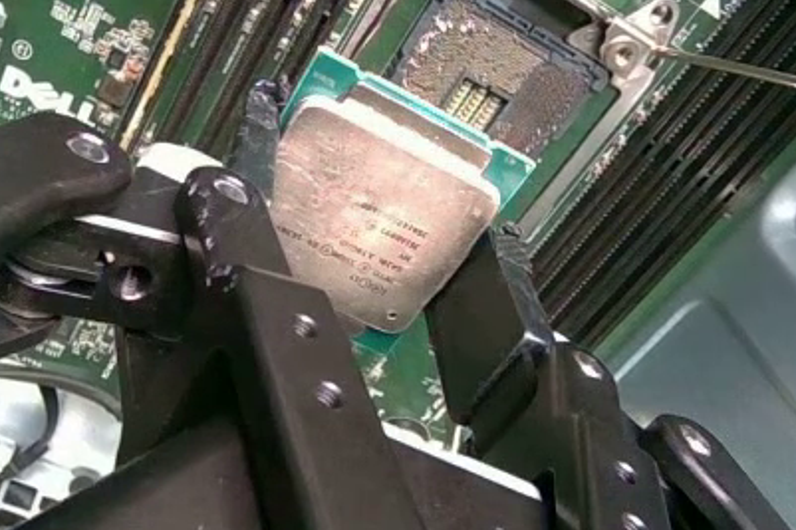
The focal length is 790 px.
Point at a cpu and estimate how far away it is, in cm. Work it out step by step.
Location: (380, 199)
Edges: (278, 145), (465, 253)
Size in pixels = sqrt((465 - 278)^2 + (253 - 145)^2) = 216 px
Physical size ≈ 4.1 cm
Depth = focal length * physical size / size in pixels = 790 * 4.1 / 216 = 15.0 cm
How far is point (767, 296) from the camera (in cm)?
21.4
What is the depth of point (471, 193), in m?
0.144
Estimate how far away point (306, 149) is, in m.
0.143
